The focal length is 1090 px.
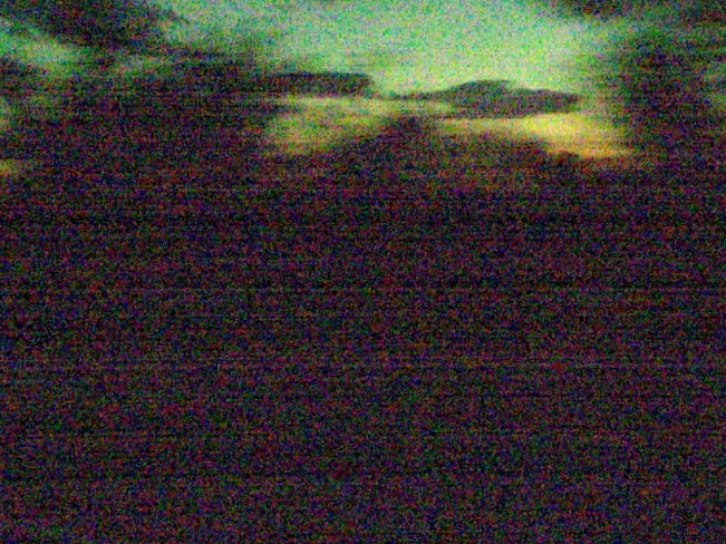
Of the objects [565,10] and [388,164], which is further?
[388,164]

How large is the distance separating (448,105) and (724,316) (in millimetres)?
8112

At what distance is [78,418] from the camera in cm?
977

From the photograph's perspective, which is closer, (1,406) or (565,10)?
(1,406)

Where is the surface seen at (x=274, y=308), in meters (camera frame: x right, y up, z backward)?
(-1.28, -0.51, -16.81)

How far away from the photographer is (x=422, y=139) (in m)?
20.0

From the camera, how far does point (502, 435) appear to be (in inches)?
336

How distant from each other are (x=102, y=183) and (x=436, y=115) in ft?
28.6

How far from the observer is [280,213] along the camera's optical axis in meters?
22.9

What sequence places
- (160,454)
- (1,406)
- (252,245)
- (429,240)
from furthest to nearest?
1. (252,245)
2. (429,240)
3. (1,406)
4. (160,454)

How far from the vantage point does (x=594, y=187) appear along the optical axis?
57.1ft

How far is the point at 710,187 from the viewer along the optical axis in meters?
17.4

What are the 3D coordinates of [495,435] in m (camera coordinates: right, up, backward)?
(1.05, -1.22, -8.50)

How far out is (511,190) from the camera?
19.3 metres

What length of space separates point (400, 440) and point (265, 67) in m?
15.8

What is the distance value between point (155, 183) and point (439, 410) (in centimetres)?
1508

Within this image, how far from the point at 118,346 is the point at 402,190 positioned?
618cm

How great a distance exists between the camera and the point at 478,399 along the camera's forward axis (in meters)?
10.5

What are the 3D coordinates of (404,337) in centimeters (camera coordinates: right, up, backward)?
(58, -82, -1454)

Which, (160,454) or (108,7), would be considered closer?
(160,454)

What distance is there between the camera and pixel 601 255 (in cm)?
1764

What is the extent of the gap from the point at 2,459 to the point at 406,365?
6233 mm

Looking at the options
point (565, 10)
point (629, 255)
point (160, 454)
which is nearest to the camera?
point (160, 454)
